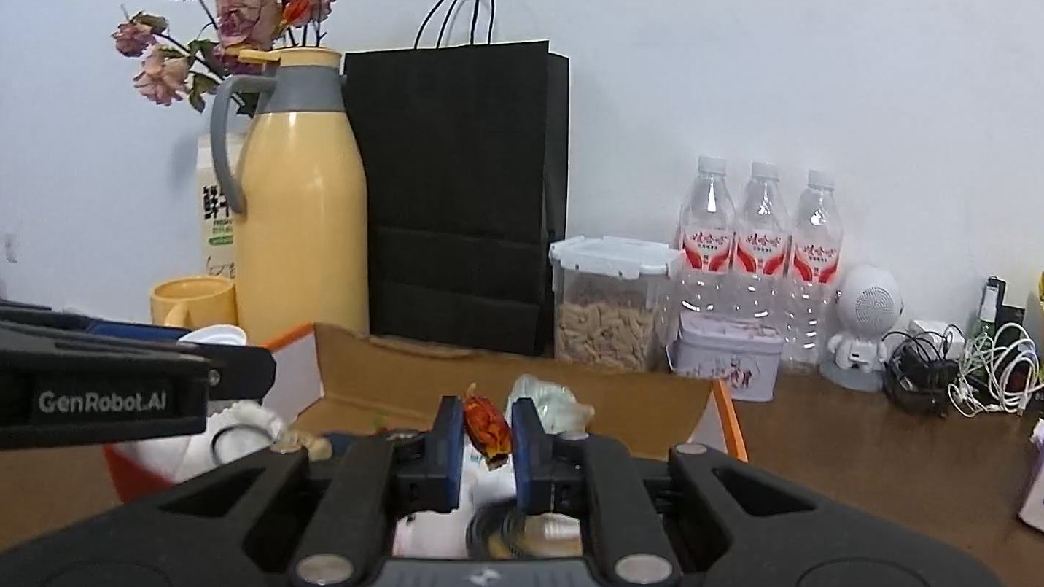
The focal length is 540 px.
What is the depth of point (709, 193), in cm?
55.8
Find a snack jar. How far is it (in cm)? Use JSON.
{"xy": [613, 284], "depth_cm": 50.3}
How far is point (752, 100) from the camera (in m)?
0.54
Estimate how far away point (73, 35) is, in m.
0.90
